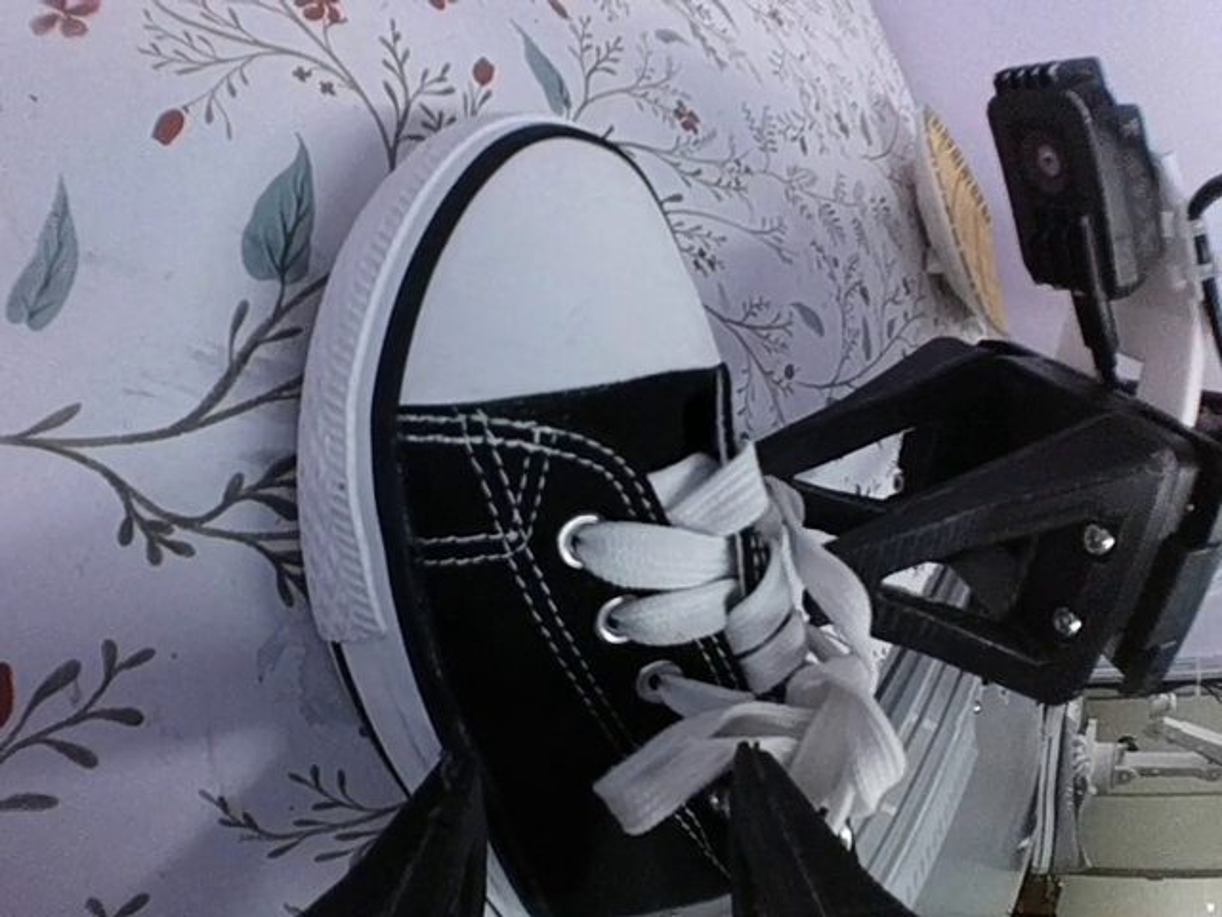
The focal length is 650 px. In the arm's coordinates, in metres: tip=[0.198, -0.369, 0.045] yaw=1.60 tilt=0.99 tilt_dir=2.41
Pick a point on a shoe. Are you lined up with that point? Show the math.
Shoe: at (558, 572)
Spot straight below the gripper: (607, 779)
Offset right in the image ≈ -0.007 m
Offset up in the image ≈ 0.033 m
Image right, in the arm's axes = (cos(yaw), sin(yaw)) = (cos(1.60), sin(1.60)) = (-0.029, 1.000)
Image up, in the arm's axes = (-sin(yaw), cos(yaw)) = (-1.000, -0.029)
Move = offset right × image right + offset up × image up = -0.007 × (-0.029, 1.000) + 0.033 × (-1.000, -0.029) = (-0.033, -0.008) m
Target = tip + move = (0.198, -0.369) + (-0.033, -0.008) = (0.165, -0.377) m
Distance to move = √((-0.033)² + (-0.008)²) = 0.034 m
Lined up (within 0.02 m)? 0.034 ≥ 0.02, so no
